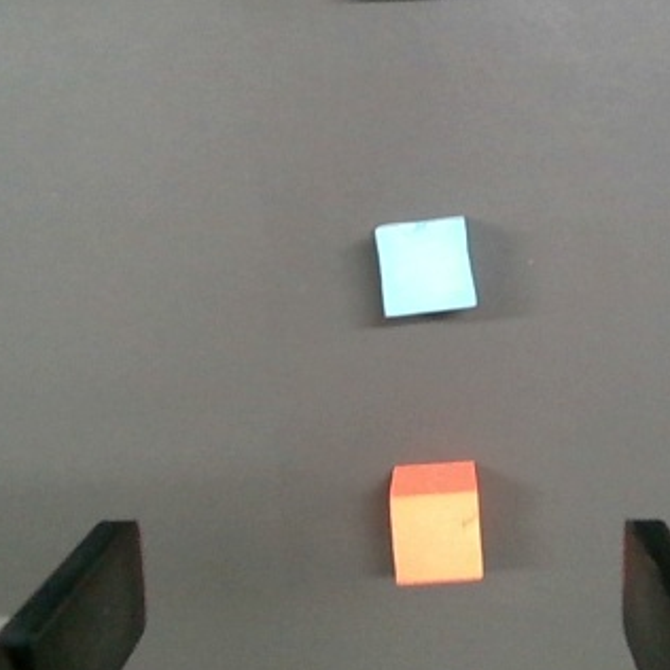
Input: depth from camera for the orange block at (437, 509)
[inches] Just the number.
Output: 22.3
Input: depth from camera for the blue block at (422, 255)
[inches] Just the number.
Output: 22.9
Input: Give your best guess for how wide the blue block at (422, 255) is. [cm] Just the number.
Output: 6.4
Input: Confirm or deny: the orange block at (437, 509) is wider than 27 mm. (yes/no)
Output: yes
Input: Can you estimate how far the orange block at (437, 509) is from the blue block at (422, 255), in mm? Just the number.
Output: 177
